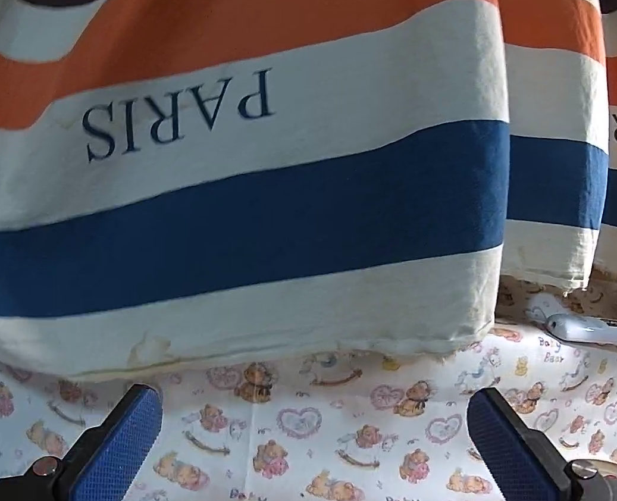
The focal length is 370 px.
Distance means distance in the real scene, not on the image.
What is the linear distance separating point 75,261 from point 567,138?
347 mm

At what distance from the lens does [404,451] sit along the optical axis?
0.921 feet

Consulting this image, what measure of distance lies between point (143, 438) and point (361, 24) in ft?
0.762

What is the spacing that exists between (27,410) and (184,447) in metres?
0.157

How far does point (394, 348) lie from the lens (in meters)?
0.176

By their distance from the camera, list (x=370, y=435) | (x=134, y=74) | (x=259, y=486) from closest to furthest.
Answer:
(x=134, y=74)
(x=259, y=486)
(x=370, y=435)

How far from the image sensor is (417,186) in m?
0.173

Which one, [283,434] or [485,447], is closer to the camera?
[485,447]

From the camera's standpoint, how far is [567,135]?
209 millimetres

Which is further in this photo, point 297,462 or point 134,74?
point 297,462

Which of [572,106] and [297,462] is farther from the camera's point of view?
[297,462]

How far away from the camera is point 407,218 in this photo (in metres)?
0.176

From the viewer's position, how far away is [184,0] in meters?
0.184

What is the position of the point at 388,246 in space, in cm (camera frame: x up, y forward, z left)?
(0.2, 18.3, -4.1)

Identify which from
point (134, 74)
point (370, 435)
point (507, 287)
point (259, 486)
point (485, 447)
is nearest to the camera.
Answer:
point (485, 447)

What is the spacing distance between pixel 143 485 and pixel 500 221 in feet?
1.022

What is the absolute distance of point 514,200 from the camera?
0.240 metres

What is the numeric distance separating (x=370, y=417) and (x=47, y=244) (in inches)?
10.84

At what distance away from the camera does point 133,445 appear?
83mm

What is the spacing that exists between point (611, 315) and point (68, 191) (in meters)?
0.629

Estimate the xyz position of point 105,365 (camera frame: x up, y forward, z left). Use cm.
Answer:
(-6.7, 18.9, 12.4)

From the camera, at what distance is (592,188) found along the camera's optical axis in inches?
8.15

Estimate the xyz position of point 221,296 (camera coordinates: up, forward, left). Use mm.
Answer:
(-26, 202, 49)
